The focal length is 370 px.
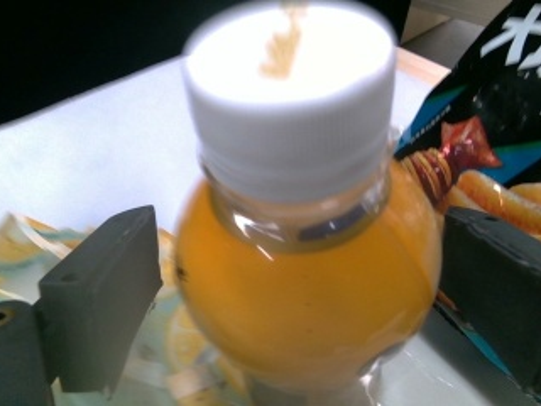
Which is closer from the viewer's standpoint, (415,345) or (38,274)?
(415,345)

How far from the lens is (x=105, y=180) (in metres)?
0.297

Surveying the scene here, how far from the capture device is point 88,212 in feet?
0.898

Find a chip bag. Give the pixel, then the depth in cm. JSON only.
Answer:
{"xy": [533, 127], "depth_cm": 13.1}

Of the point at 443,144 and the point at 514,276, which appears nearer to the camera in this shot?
the point at 514,276

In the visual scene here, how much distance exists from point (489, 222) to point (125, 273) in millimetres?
83

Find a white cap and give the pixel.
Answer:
(291, 83)

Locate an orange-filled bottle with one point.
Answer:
(305, 279)

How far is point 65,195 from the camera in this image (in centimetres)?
29.0

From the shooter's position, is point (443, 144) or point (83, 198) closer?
point (443, 144)

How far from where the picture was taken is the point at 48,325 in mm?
63

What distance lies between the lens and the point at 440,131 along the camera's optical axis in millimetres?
159

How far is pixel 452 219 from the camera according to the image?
89mm

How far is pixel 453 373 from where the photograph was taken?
0.171 m

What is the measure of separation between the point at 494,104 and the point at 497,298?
9.8 cm

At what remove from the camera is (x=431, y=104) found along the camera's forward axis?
166mm

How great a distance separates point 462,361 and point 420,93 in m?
0.228

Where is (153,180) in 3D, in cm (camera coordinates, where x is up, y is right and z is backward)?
(1.8, -9.3, -28.9)

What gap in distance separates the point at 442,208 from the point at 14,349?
149 mm

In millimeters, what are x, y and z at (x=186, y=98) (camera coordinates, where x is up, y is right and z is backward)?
(105, -84, -368)
